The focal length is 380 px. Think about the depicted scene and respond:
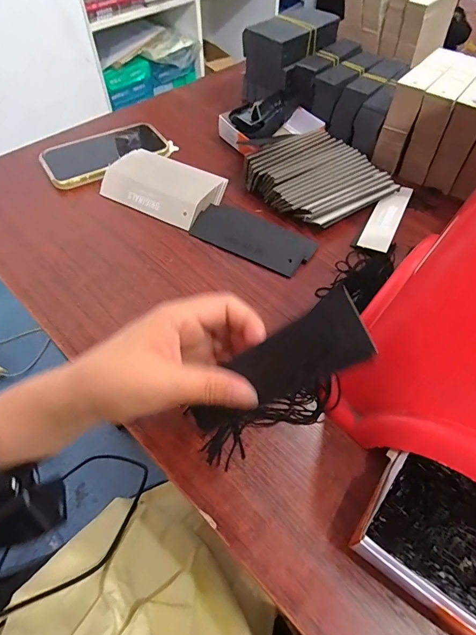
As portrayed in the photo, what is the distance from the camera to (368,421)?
0.921ft

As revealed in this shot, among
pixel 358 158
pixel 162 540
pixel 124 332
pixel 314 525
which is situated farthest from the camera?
pixel 358 158

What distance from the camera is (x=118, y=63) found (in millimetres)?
1314

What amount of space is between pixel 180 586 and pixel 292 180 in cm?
44.0

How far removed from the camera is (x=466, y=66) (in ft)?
1.420

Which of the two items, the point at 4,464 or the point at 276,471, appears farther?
the point at 276,471

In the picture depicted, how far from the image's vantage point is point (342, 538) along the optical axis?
0.256 meters

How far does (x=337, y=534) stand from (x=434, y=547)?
0.200 ft

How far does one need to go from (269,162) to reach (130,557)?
0.457 m

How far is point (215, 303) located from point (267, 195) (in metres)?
0.273

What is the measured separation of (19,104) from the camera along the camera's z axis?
1.551 meters

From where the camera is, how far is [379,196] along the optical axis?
44.5cm

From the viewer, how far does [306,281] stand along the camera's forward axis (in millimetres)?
389

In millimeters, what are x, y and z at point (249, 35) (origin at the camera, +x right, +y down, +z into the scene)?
(16, -399, 543)

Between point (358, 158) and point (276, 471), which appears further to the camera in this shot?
point (358, 158)

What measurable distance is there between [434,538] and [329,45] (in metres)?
0.612

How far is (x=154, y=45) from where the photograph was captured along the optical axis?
4.385ft

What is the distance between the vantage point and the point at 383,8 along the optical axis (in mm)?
616

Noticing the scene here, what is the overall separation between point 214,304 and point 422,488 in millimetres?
189

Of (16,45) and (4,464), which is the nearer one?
(4,464)

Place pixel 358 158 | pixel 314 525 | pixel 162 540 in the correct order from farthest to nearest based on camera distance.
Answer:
pixel 358 158, pixel 162 540, pixel 314 525

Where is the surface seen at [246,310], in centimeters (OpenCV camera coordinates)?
(0.5, -0.4, 22.5)

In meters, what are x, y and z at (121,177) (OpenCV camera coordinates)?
(-0.137, -0.165, 0.452)
